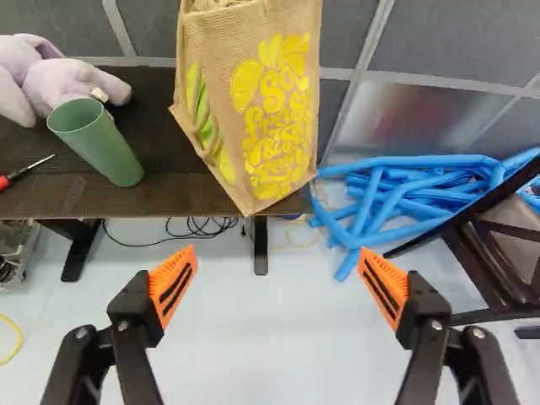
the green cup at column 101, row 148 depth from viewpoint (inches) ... 14
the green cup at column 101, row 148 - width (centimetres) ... 8
